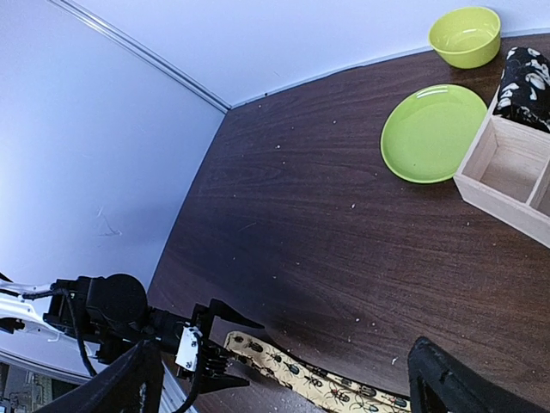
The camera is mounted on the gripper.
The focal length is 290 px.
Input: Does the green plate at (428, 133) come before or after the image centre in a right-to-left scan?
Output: Before
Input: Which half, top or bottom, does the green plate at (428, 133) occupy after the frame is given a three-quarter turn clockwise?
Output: Top
